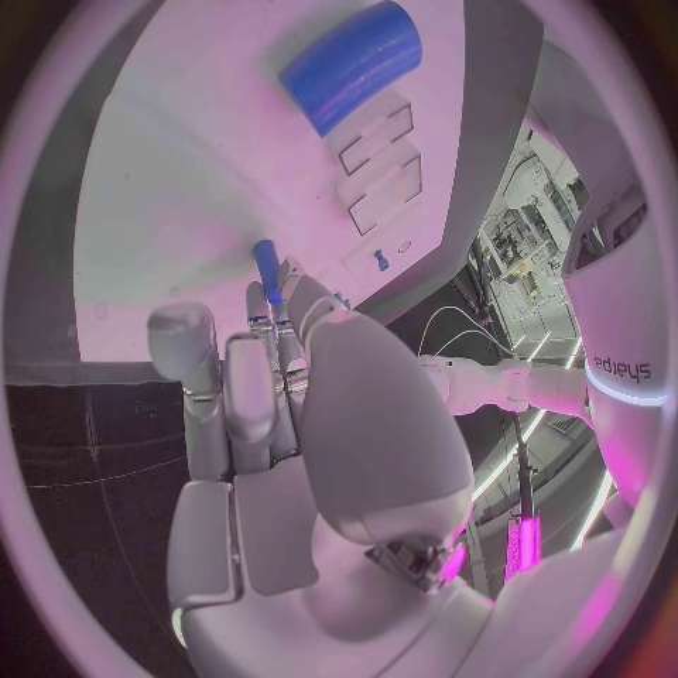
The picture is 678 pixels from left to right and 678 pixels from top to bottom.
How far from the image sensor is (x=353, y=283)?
27.4 cm

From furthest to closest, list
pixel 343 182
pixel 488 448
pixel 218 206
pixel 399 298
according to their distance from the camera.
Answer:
pixel 488 448 > pixel 399 298 > pixel 343 182 > pixel 218 206

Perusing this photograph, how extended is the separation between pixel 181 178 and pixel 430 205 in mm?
246

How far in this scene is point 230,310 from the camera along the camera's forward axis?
186mm

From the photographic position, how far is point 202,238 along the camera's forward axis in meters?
0.106

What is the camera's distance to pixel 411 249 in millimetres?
271

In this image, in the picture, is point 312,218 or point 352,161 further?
point 312,218

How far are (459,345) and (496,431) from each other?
0.662 metres

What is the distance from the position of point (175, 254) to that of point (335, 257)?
15.5 centimetres

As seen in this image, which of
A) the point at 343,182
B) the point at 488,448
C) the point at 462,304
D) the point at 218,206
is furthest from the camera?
the point at 488,448

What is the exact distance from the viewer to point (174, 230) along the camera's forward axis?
88 millimetres

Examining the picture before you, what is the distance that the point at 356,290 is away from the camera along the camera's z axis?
29.9cm

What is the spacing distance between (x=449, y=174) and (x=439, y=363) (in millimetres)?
303

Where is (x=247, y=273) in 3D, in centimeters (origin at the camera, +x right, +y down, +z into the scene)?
(-7.6, -4.7, 15.9)

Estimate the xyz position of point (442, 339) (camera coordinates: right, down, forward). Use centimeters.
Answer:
(42.5, 0.5, 65.9)

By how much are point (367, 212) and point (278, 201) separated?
71 mm

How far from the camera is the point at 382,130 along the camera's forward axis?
94 mm

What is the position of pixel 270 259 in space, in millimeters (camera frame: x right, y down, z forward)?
(-44, -45, 127)

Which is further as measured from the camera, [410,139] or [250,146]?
[410,139]

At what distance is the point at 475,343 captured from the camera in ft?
2.049

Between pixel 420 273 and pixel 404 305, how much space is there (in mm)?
204

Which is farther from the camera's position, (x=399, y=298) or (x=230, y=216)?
(x=399, y=298)

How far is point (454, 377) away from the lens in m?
0.349
